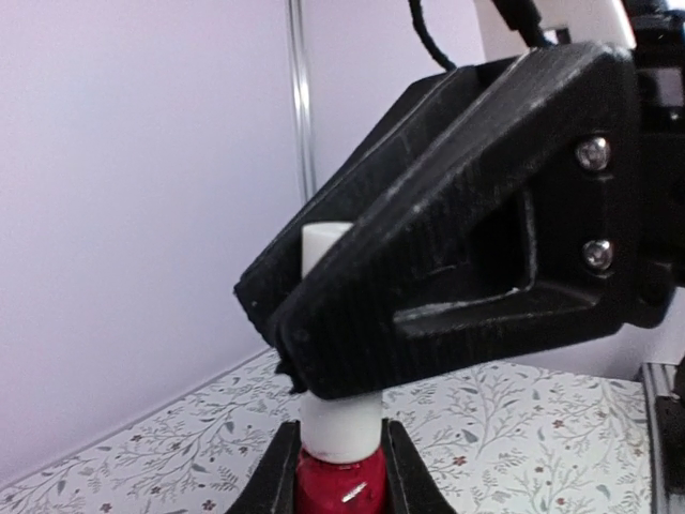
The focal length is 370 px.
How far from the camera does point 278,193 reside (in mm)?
777

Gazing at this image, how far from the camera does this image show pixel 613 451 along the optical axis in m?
0.334

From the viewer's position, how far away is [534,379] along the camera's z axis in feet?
1.736

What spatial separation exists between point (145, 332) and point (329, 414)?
1.924 feet

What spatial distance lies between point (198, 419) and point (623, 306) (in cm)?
59.1

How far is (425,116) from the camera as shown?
7.8cm

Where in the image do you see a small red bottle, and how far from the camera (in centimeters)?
(340, 492), 6.1 centimeters

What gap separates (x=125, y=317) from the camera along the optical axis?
1.686 ft

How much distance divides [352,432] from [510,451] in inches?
17.85

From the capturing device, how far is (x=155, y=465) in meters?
0.407

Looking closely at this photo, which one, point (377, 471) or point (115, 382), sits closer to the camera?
point (377, 471)

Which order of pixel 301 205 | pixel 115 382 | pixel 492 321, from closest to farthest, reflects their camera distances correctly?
pixel 492 321 < pixel 115 382 < pixel 301 205

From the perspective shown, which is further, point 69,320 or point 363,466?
point 69,320

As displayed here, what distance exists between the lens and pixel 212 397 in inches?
22.56

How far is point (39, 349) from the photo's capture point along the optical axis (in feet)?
1.291

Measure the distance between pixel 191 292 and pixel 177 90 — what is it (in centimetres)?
36.0

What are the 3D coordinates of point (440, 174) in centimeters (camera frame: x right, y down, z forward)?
(1.5, -1.2, 5.2)

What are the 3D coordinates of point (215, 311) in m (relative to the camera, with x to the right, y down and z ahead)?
(-0.234, 0.112, 0.661)
